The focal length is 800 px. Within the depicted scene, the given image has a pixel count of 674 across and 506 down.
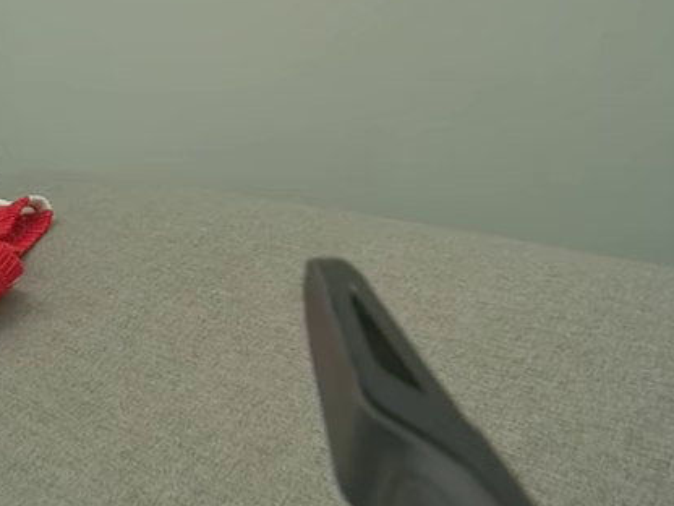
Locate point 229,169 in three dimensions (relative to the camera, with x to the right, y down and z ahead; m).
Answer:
(-0.112, -0.088, 0.839)

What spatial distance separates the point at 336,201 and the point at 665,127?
27.9 cm

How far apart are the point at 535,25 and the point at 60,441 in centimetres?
49.6

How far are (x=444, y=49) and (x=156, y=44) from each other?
0.289 meters

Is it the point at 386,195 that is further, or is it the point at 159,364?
the point at 386,195

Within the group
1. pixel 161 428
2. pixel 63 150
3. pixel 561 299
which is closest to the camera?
pixel 161 428

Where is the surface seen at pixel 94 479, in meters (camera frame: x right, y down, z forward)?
(-0.095, 0.091, 0.307)

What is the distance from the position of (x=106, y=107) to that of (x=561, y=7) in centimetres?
47.1

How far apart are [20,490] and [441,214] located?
0.530 meters

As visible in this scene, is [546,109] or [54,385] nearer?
[54,385]

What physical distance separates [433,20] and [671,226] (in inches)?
9.59

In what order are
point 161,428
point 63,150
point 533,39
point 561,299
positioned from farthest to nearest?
point 63,150 > point 533,39 > point 561,299 > point 161,428

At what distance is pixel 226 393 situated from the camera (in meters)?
0.346

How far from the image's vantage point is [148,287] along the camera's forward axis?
1.384 ft

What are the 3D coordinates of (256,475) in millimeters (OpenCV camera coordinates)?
(-30, 84, 306)

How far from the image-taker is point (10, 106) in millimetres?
925

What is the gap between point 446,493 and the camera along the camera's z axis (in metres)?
0.080

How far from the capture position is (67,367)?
0.365 m

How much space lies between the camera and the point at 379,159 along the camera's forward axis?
76.6cm

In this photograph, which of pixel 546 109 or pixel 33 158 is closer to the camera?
pixel 546 109

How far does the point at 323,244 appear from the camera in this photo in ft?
1.501

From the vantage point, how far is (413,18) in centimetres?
68.9

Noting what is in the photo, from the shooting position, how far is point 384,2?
689 millimetres
